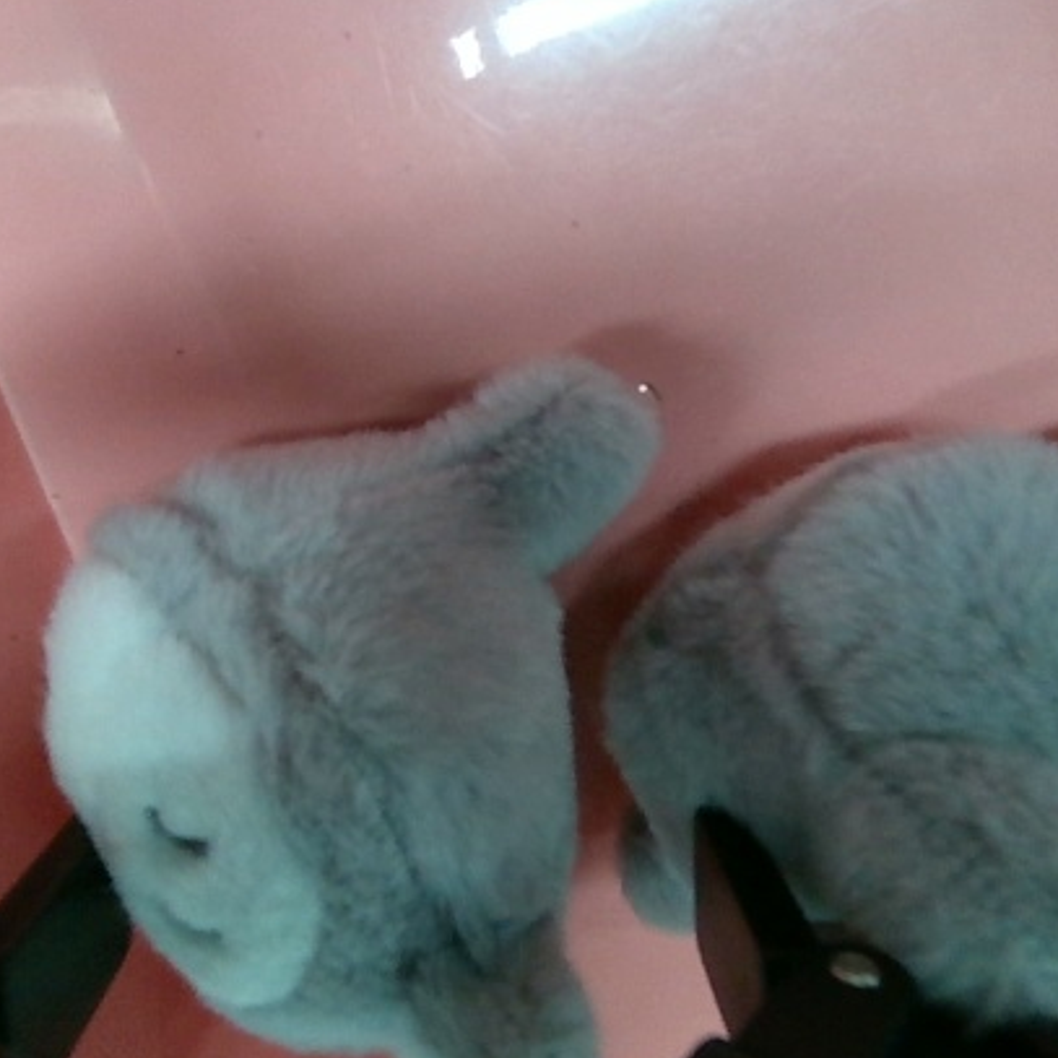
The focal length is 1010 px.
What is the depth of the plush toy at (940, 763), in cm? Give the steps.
True size: about 7.2 cm
Opposite edges: (932, 997), (952, 439)
Size in pixels = sqrt((952 - 932)^2 + (997 - 439)^2) = 558 px
Distance = focal length * true size / size in pixels = 1010 * 7.2 / 558 = 13.0 cm
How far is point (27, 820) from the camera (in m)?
0.167
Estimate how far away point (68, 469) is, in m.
0.186
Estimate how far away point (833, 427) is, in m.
0.173
